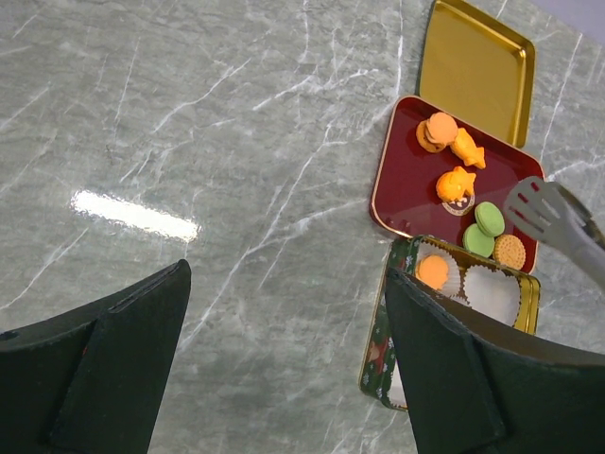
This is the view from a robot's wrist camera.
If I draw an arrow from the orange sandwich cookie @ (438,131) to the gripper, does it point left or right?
Left.
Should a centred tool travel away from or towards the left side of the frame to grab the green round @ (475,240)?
Away from.
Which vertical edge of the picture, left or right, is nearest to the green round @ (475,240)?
Right.
